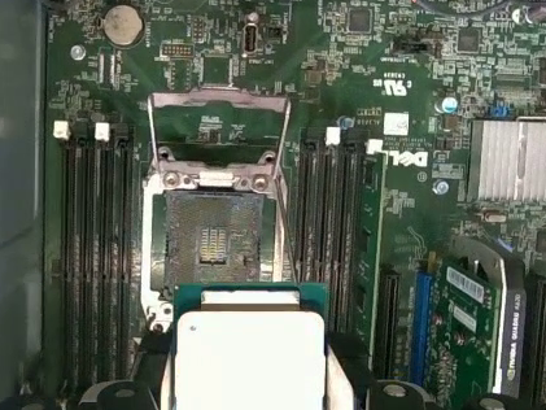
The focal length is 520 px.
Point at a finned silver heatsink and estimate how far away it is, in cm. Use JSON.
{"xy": [516, 157], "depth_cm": 26.5}
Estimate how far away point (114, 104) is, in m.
0.273
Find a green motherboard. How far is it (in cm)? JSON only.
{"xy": [379, 103], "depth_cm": 27.4}
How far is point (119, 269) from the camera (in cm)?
27.7
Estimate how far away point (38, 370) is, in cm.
28.1
